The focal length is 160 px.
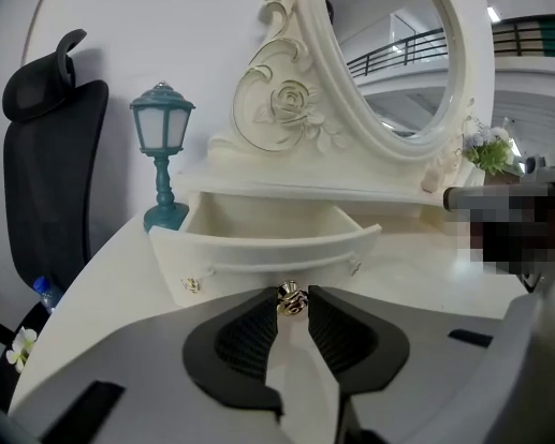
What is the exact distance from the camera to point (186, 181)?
0.133m

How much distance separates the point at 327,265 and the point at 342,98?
0.257 meters

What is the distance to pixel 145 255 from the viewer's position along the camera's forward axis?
0.162 metres

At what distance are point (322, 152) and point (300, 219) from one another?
0.151 meters

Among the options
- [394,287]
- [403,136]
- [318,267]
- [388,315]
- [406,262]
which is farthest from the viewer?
[403,136]

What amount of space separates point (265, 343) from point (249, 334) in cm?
2.4

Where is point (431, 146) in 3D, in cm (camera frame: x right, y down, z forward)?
(37.1, -17.5, 26.8)

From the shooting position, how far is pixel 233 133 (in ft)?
0.723

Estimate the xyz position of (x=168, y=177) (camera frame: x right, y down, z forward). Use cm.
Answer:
(-14.8, -5.6, 19.1)

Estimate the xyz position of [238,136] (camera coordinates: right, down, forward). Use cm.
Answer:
(-6.1, -12.8, 22.3)

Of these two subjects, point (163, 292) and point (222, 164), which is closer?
point (163, 292)

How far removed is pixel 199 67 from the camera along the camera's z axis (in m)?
0.198

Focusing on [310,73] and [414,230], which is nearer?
[310,73]

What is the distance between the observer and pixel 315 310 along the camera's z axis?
101mm

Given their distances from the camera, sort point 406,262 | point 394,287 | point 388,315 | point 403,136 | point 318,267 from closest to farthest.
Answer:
point 388,315 → point 318,267 → point 394,287 → point 406,262 → point 403,136

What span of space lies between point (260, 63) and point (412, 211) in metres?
0.485

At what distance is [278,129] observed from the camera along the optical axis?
225mm

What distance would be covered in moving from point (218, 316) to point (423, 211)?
1.732 feet

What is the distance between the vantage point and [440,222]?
313mm

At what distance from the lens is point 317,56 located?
167 millimetres

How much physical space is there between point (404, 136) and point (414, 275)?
0.290 m

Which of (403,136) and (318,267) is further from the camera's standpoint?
(403,136)

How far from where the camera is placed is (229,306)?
0.084 meters
